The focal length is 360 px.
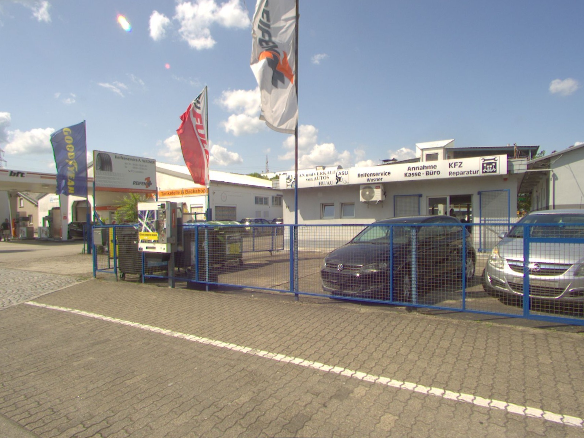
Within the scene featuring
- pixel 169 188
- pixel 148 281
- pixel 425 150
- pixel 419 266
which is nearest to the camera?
pixel 419 266

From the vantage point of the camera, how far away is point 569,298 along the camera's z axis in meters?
4.82

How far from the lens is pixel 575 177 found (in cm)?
2695

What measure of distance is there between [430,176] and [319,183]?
180 inches

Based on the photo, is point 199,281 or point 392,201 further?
point 392,201

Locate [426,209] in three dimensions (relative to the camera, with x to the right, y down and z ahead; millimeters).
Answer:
(5219, -356, 13933)

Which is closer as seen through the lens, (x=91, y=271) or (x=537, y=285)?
(x=537, y=285)

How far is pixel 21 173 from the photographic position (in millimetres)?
25119

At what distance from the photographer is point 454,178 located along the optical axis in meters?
12.8

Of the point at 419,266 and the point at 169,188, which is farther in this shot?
the point at 169,188

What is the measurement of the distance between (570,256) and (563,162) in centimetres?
2829

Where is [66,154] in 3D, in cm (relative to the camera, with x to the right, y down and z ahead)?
(-1053, -288, 1678)

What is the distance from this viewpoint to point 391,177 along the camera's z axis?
13.9m

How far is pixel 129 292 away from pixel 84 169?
12467mm

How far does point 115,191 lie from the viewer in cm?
973

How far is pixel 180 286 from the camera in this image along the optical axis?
26.9 feet

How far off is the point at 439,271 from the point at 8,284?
371 inches

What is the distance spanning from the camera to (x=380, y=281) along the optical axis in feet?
17.4

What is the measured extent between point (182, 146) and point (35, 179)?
20438mm

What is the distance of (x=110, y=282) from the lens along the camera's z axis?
27.6ft

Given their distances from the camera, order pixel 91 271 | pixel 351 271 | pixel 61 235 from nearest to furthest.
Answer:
pixel 351 271
pixel 91 271
pixel 61 235

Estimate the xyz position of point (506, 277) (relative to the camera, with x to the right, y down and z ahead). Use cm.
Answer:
(282, 74, 471)

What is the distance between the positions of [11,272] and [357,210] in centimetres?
1219
